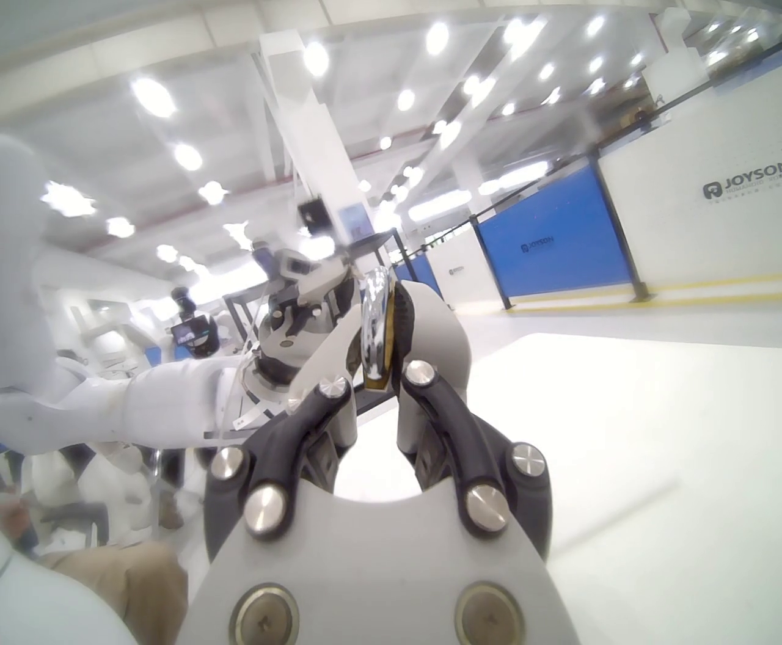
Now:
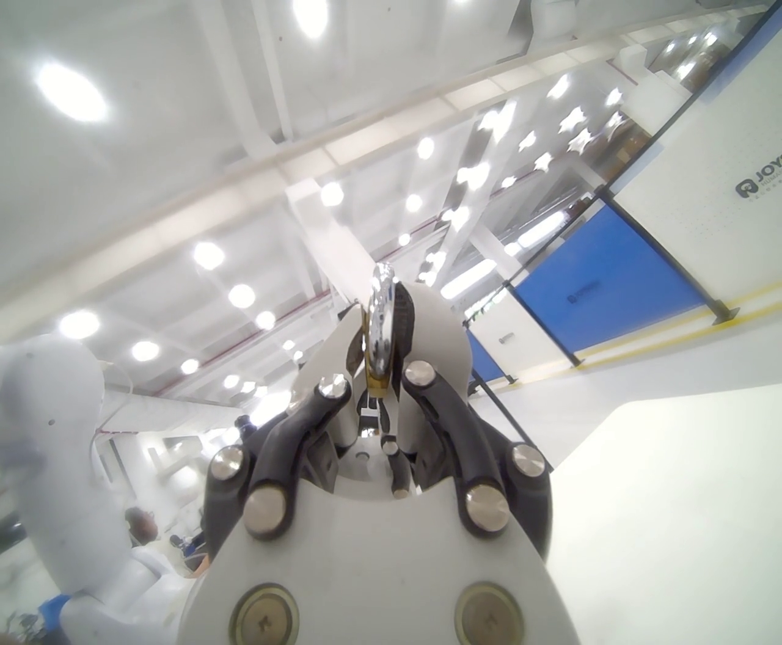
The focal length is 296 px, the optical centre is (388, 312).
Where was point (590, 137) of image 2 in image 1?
[603, 88]
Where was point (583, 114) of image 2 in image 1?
[605, 63]
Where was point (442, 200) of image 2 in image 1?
[437, 108]
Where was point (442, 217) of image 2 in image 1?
[432, 129]
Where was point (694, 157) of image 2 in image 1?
[683, 144]
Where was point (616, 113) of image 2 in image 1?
[635, 75]
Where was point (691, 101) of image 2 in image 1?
[705, 86]
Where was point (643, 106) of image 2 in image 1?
[662, 77]
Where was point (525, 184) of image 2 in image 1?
[524, 118]
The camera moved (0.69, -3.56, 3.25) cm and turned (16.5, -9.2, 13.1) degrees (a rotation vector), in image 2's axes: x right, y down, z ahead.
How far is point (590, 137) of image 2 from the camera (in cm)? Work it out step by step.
In image 1: (603, 88)
Lens distortion: too large to triangulate
Depth by eye ≈ 588.0 cm
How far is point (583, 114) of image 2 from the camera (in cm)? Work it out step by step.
In image 1: (605, 63)
Lens distortion: too large to triangulate
Depth by eye ≈ 567.5 cm
